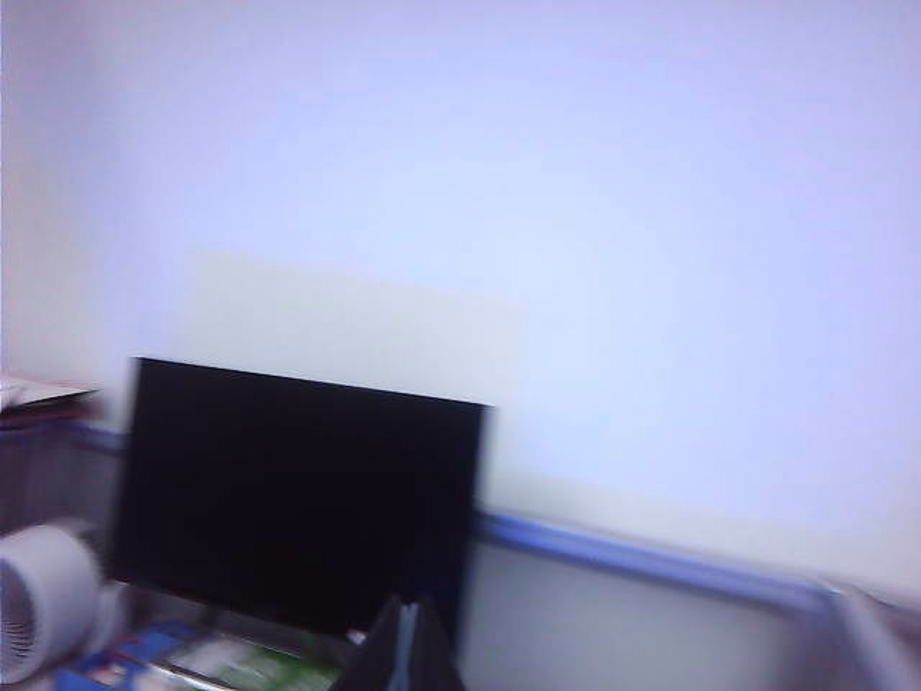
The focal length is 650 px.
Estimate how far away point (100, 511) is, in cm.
105.5
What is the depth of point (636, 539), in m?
0.81
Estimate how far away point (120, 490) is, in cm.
91.7
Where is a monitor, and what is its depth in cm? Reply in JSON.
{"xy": [295, 497], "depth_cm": 83.0}
